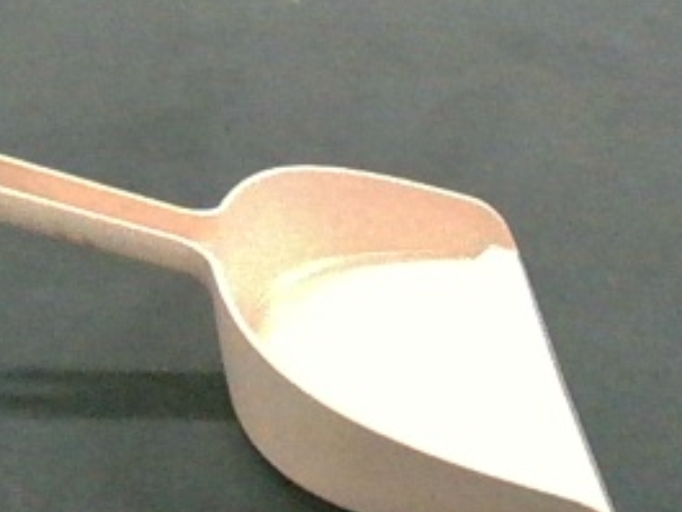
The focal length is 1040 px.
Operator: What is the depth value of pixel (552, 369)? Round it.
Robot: 49 cm.
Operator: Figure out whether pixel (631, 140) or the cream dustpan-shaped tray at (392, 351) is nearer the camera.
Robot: The cream dustpan-shaped tray at (392, 351).
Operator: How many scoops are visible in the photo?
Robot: One scoop
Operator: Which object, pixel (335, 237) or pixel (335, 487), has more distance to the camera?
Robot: Pixel (335, 237).
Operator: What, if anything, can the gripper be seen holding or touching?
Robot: Nothing; no gripper is visible
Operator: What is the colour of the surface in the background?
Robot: The surface is dark grey.
